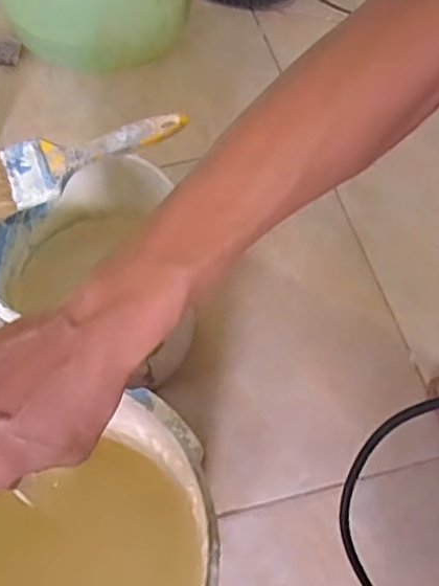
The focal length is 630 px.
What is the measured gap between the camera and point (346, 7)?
32.28 inches

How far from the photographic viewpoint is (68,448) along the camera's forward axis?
325mm

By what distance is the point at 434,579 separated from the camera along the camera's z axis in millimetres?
540

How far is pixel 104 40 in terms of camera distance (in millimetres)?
733

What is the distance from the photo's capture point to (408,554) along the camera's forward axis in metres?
0.55

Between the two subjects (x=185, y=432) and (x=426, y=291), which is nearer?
(x=185, y=432)

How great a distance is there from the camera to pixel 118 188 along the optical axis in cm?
58.5

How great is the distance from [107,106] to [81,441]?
1.778ft

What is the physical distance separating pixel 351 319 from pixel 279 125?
1.210 feet

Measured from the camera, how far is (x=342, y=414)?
60.1 centimetres

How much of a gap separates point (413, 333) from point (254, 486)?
0.706 feet

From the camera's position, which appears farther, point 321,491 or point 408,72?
point 321,491

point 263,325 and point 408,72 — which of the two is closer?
point 408,72

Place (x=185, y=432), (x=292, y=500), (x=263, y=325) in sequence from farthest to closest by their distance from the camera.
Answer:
(x=263, y=325) → (x=292, y=500) → (x=185, y=432)

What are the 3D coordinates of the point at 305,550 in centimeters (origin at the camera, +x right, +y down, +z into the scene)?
(7.1, 21.6, 56.1)

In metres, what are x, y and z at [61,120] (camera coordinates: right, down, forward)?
(-0.200, -0.217, 0.767)

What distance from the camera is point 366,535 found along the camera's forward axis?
55.4 centimetres

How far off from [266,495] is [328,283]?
224mm

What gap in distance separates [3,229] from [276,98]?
0.31m

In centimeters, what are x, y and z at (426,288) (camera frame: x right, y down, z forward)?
(21.0, -0.6, 66.0)

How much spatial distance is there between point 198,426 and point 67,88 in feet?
1.55

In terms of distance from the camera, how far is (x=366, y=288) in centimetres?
66.8

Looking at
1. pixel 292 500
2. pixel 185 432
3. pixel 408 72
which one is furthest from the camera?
pixel 292 500
